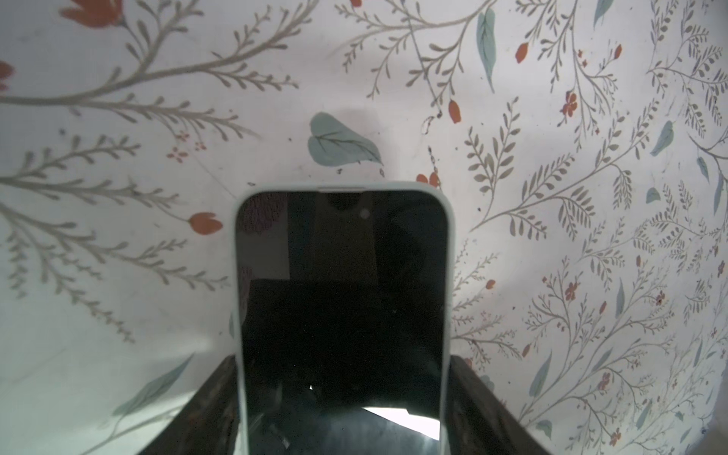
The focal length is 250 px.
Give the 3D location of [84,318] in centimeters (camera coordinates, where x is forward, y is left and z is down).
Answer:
(8.0, 8.1, 2.7)

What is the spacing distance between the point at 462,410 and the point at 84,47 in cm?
15.0

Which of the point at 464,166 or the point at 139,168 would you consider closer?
the point at 139,168

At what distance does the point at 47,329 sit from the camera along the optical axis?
0.253ft

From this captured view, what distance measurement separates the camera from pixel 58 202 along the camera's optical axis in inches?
2.90

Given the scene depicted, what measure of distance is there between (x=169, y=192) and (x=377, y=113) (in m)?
0.081

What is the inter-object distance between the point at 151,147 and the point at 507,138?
15.6cm

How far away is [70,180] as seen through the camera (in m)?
0.074

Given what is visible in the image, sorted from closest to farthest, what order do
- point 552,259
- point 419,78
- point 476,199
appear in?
point 419,78 < point 476,199 < point 552,259

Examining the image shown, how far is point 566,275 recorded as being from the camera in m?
0.171

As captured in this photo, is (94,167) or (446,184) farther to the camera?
(446,184)

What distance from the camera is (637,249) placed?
200 millimetres

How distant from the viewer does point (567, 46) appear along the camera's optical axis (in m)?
0.139

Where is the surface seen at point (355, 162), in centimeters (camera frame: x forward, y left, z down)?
(10.5, -0.5, -2.4)

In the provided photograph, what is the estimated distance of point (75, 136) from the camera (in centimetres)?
7.3

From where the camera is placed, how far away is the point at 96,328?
3.20 inches

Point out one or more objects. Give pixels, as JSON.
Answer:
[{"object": "phone case", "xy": [448, 276]}]

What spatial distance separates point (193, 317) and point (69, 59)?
0.261 ft
